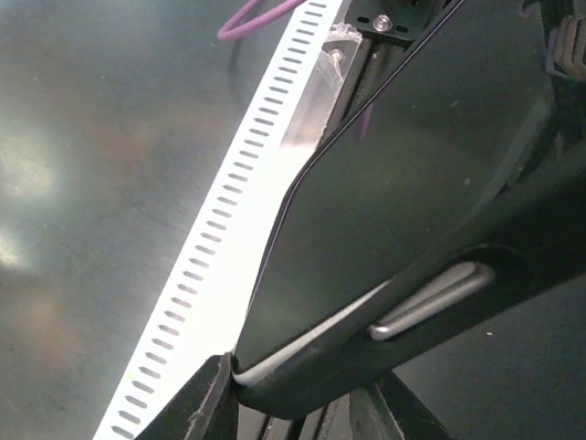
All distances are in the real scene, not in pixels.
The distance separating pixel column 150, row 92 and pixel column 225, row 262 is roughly 7.1 inches.
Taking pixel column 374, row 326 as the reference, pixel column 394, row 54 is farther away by 12.7 inches.
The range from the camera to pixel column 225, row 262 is 13.3 inches.
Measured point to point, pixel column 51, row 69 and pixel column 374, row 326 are 18.1 inches apart.
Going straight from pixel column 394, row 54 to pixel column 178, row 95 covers 7.8 inches.
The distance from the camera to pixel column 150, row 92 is 15.6 inches.
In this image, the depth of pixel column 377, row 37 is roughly 15.3 inches.
